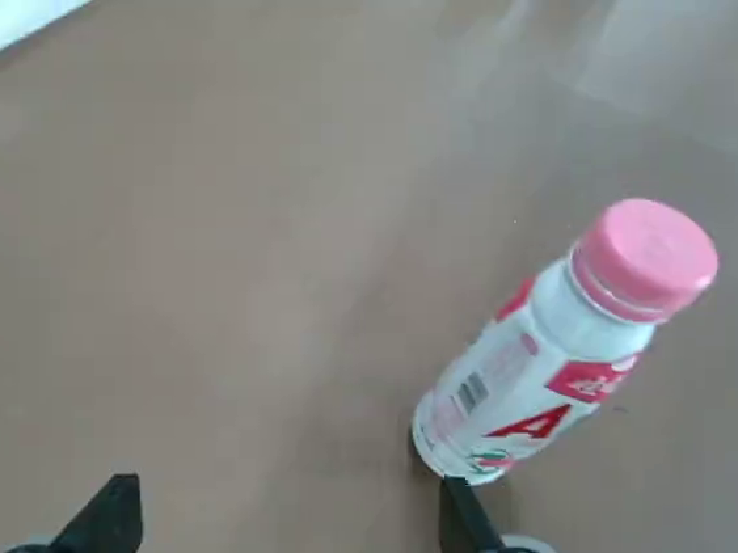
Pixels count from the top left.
<question>Check whether the width of the pink cap is under 0.092 m. True or false?</question>
<answer>true</answer>
<question>Teleop here, how wide is the bottle so I can set the jaws? Reply in plain English.</question>
<answer>Close to 0.054 m.</answer>
<question>Range to the pink cap? Reply in plain English.</question>
<answer>The pink cap sits about 0.163 m away.</answer>
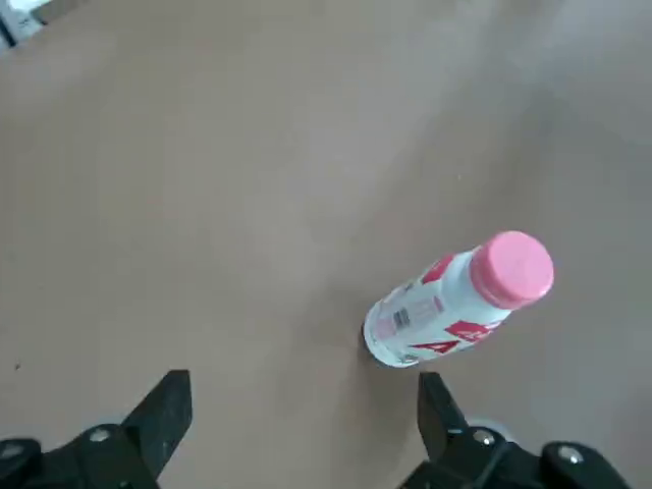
<question>Range to the bottle? Reply in plain English.</question>
<answer>The bottle sits about 0.246 m away.</answer>
